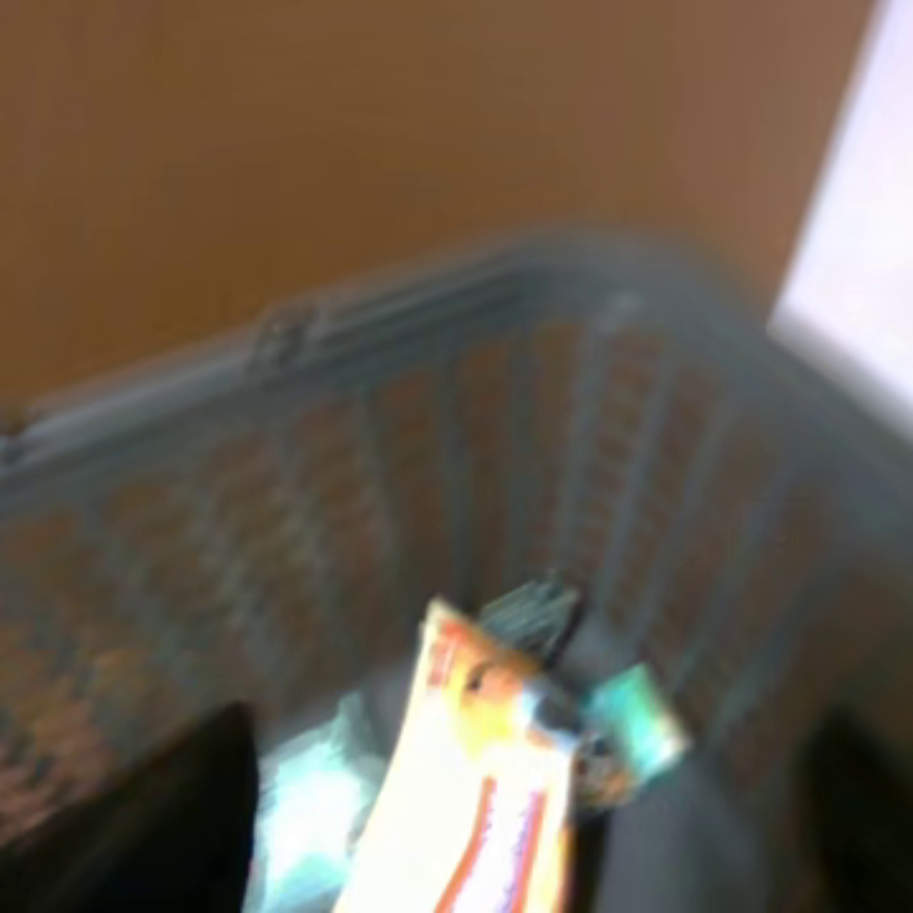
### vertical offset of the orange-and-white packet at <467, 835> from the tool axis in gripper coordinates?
Shift 25 cm down.

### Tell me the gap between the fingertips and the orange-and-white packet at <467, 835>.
Close to 32 cm.

